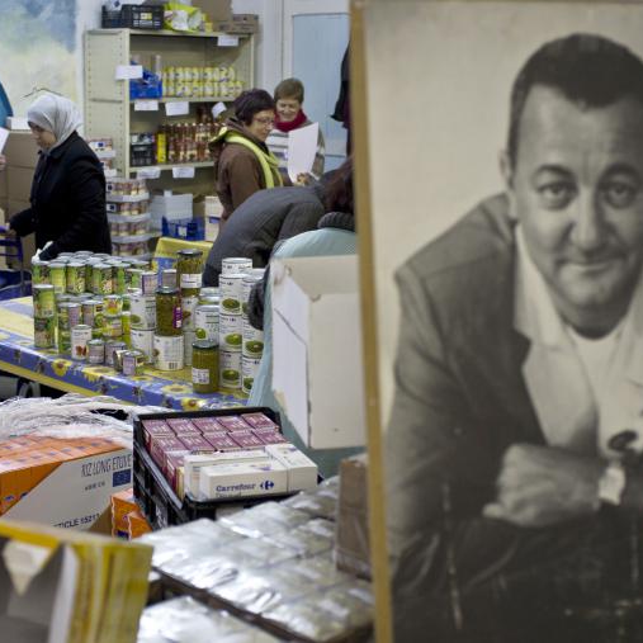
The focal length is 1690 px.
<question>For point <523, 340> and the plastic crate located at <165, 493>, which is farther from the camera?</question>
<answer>plastic crate located at <165, 493></answer>
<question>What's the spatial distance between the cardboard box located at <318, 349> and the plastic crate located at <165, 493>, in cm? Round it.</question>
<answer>67</answer>
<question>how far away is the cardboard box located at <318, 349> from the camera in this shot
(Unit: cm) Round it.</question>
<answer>328</answer>
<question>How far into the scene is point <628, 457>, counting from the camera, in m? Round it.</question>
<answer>3.06</answer>
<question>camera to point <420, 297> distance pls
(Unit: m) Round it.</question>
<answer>2.98</answer>
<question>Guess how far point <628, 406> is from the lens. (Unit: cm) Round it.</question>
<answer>306</answer>
